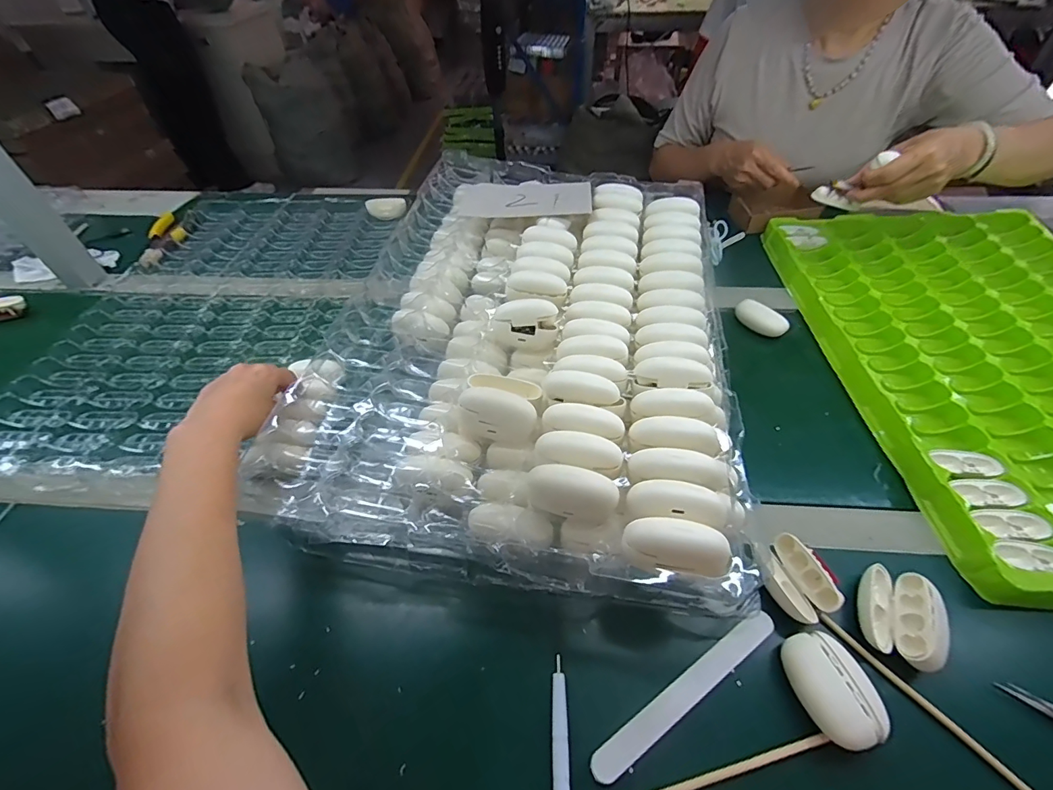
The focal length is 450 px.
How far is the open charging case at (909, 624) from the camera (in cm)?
34.5
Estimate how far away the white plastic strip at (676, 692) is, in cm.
32.3
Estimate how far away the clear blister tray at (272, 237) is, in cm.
75.7
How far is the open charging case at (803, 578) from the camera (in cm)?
35.9
